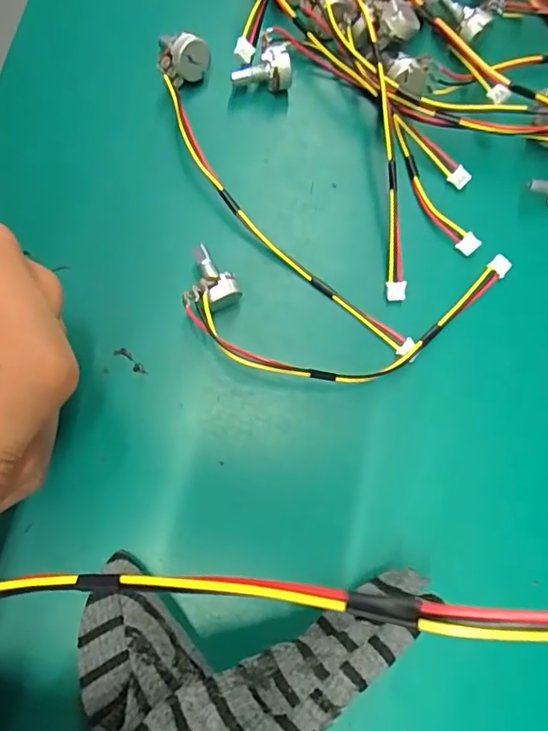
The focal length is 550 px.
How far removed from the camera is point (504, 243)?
22.5 cm

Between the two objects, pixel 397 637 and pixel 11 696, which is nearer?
pixel 397 637

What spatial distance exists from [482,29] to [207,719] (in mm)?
272

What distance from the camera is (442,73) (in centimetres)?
22.9

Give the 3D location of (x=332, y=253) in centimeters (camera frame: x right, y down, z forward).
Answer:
(2.4, -4.5, 22.3)

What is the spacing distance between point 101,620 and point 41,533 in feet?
0.13

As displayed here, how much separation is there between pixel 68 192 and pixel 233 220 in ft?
0.26

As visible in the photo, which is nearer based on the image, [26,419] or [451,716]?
[26,419]

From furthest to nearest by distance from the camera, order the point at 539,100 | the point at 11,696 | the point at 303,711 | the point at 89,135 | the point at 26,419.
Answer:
the point at 89,135, the point at 539,100, the point at 11,696, the point at 303,711, the point at 26,419

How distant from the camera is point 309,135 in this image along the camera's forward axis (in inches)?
9.26

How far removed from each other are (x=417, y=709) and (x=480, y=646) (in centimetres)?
3.1

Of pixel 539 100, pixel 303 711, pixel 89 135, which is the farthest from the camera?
pixel 89 135

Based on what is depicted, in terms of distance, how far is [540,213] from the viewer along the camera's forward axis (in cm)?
22.7

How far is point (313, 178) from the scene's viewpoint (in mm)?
230

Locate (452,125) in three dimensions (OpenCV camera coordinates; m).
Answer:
(0.073, -0.098, 0.225)

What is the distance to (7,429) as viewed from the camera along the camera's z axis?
124 millimetres

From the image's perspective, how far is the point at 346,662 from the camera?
0.16m

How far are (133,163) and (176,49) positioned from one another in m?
0.05

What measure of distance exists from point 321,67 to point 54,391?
7.45 inches

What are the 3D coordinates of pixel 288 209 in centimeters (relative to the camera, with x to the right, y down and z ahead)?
(0.6, -6.4, 22.6)

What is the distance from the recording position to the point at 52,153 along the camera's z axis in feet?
0.78

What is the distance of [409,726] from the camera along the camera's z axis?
192 millimetres

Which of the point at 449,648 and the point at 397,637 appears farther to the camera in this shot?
the point at 449,648
